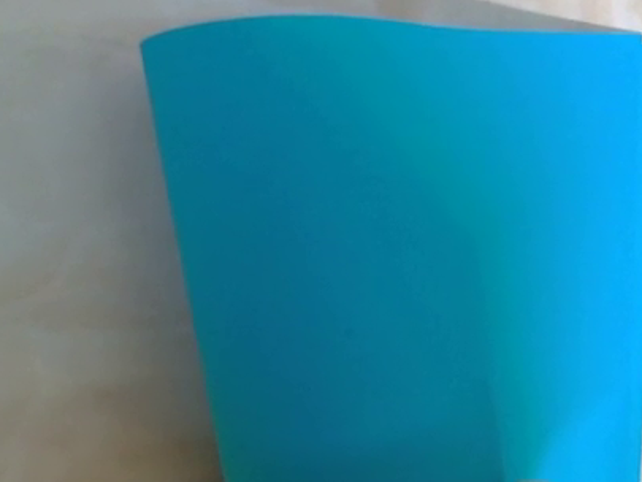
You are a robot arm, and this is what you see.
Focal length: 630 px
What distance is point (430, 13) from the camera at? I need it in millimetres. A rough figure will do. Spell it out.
ninety millimetres
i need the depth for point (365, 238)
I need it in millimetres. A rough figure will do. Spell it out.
eighty millimetres
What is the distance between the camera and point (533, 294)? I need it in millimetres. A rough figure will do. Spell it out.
one hundred six millimetres
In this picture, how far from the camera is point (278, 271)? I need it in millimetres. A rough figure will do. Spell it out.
seventy-eight millimetres
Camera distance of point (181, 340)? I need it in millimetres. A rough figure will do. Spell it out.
eighty-three millimetres
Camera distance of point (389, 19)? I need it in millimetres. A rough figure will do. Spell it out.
eighty-seven millimetres
